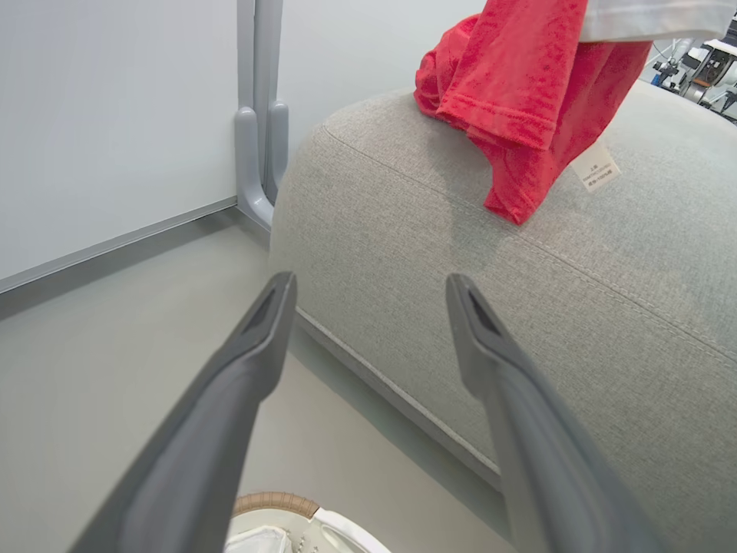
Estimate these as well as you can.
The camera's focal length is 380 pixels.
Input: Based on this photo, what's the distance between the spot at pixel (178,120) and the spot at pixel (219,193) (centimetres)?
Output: 14.7
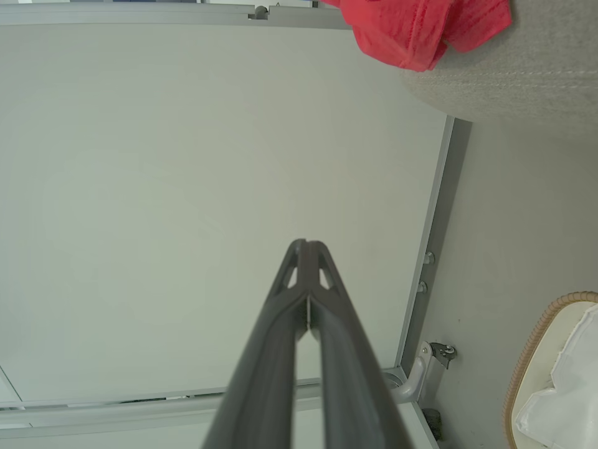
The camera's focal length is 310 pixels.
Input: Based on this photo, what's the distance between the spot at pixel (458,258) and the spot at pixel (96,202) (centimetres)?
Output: 88.3
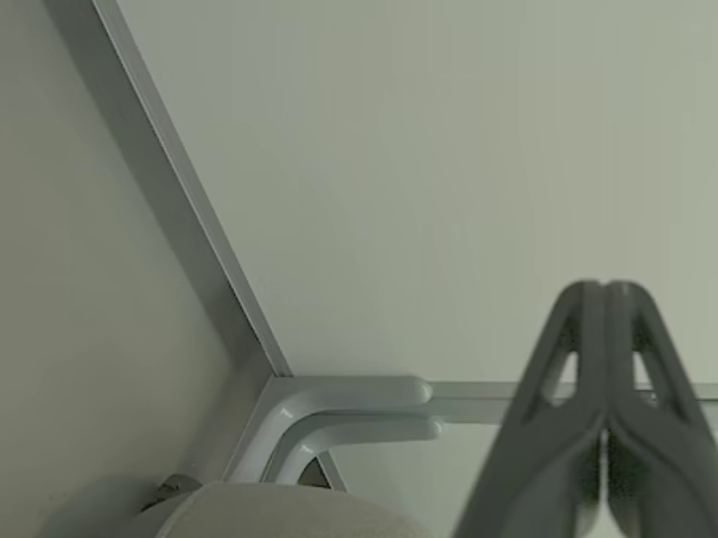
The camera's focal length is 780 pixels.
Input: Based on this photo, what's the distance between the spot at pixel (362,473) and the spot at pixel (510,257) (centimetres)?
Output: 34.7
